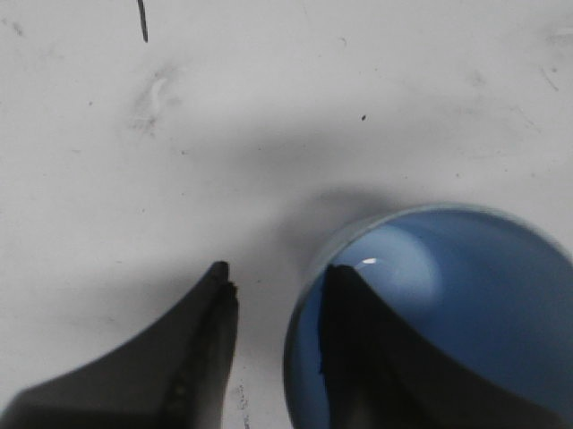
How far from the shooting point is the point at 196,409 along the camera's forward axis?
0.256 feet

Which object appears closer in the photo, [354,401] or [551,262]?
[354,401]

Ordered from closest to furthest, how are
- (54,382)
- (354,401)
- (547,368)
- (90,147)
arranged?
1. (54,382)
2. (354,401)
3. (547,368)
4. (90,147)

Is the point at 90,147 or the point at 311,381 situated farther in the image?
the point at 90,147

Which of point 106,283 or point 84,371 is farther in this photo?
point 106,283

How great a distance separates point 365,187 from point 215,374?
4.18 inches

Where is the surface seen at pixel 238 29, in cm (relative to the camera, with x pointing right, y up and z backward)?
(-2.0, 6.7, -17.9)

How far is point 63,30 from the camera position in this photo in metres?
0.178

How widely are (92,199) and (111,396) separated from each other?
0.133 metres

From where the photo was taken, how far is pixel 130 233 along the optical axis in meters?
0.179

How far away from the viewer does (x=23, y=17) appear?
0.585 feet

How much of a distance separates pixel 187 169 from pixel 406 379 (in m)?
0.130

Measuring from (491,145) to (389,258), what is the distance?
62 millimetres

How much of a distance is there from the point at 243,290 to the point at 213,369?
87 mm

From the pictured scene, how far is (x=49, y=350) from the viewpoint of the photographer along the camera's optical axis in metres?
0.179

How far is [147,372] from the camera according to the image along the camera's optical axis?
0.069m

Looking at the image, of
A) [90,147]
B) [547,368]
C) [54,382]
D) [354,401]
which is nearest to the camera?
[54,382]

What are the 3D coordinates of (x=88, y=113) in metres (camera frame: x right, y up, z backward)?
(-0.080, 0.033, -0.179)

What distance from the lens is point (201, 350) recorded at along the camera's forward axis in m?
0.083

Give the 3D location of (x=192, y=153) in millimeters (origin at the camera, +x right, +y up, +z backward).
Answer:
(-38, 17, -179)

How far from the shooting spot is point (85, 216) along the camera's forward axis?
179 millimetres

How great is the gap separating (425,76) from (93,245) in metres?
0.152

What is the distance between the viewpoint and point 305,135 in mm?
180
